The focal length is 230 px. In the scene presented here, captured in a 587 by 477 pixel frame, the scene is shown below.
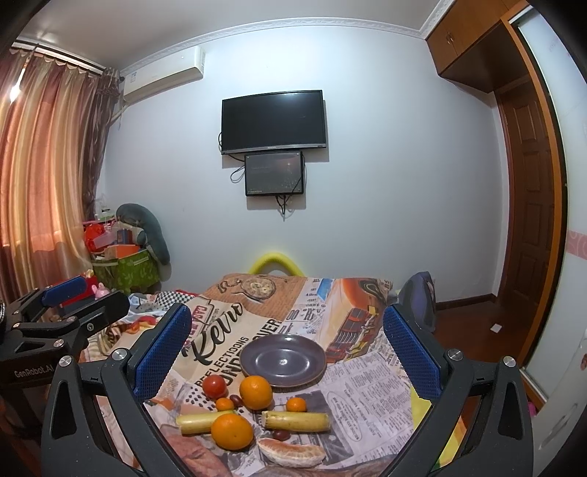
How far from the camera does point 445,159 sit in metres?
1.35

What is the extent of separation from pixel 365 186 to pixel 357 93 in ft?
2.34

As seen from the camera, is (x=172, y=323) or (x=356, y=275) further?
(x=356, y=275)

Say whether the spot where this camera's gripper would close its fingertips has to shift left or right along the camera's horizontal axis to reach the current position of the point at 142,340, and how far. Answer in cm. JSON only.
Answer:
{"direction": "left", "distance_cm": 6.5}

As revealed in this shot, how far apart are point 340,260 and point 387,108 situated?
1199 millimetres

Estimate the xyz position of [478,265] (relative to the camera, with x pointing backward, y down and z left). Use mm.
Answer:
(-1478, 205, -1704)

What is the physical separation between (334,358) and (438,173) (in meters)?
1.59

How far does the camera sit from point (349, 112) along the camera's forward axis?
1.38m

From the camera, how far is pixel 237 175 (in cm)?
154.4

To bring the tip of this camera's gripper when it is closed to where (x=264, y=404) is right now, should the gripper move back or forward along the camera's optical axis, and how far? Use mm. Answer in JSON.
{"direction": "forward", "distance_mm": 188}

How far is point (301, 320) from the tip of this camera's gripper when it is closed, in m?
0.56

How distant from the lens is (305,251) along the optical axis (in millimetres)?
1598

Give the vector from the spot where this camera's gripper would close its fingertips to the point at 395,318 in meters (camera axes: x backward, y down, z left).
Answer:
(0.026, 0.003, -0.055)

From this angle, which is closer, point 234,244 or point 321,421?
point 321,421

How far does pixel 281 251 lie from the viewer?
1.61 metres

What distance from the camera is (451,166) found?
135.8 cm

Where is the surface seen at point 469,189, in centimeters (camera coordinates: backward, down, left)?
(-137.0, -43.5, -149.2)

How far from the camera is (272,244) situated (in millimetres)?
1610

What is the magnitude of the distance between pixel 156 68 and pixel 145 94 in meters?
0.29

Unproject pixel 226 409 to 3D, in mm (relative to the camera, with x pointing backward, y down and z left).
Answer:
(-307, 289, 104)

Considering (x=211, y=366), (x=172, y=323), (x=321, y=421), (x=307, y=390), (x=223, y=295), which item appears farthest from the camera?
(x=223, y=295)

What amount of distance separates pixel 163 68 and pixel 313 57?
4.062 feet

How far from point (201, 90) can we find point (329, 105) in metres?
1.02

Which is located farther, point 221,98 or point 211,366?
point 221,98

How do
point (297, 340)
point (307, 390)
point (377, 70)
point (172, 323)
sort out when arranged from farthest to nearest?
1. point (377, 70)
2. point (297, 340)
3. point (307, 390)
4. point (172, 323)

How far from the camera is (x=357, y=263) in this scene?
1575 mm

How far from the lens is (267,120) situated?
1379 mm
